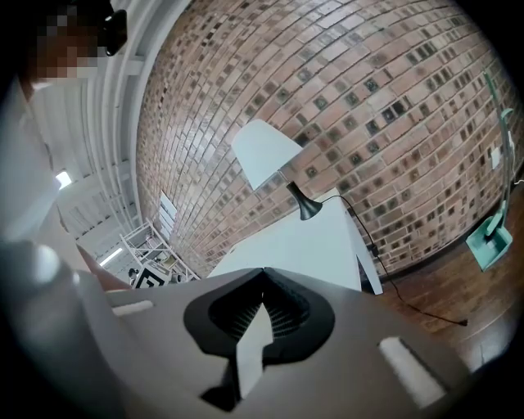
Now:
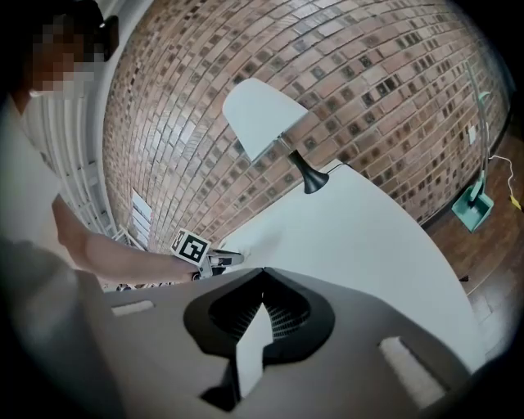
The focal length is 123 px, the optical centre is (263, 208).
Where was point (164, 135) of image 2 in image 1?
[190, 152]
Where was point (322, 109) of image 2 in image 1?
[323, 140]
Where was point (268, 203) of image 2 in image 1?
[273, 220]
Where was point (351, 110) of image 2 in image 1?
[353, 140]
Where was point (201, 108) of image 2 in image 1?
[220, 135]
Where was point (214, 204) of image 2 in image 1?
[229, 215]
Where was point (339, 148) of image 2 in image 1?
[339, 177]
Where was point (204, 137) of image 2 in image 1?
[222, 160]
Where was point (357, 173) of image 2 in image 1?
[341, 210]
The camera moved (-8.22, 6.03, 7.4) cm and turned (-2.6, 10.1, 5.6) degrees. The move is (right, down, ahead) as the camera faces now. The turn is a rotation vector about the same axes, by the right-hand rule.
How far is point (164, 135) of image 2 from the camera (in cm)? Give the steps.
Match in image 1: (190, 152)
Lens distortion: too large to triangulate
Depth by eye ~ 50.5 cm
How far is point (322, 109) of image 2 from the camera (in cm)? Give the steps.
Match in image 1: (323, 140)
Lens distortion: too large to triangulate
Depth by eye ~ 34.2 cm
